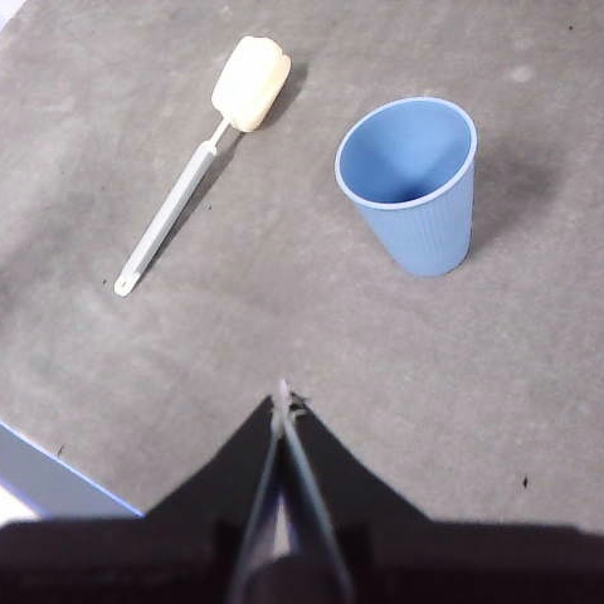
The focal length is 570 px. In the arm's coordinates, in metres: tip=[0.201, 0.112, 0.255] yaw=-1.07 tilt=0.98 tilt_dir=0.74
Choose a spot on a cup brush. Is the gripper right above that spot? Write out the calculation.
Cup brush: pixel (200, 157)
Going straight down, the gripper lands at: (418, 562)
Error right in the image ≈ -0.150 m
Error up in the image ≈ 0.342 m
Image right, in the arm's axes = (cos(yaw), sin(yaw)) = (cos(-1.07), sin(-1.07)) = (0.480, -0.877)
Image up, in the arm's axes = (-sin(yaw), cos(yaw)) = (0.877, 0.480)
Move = error right · image right + error up · image up = -0.150 · (0.480, -0.877) + 0.342 · (0.877, 0.480) = (0.228, 0.296) m
New position = tip + move = (0.201, 0.112) + (0.228, 0.296) = (0.429, 0.408) m
Length of the move = √(0.228² + 0.296²) = 0.374 m
Lined up (within 0.02 m)? 0.374 ≥ 0.02, so no
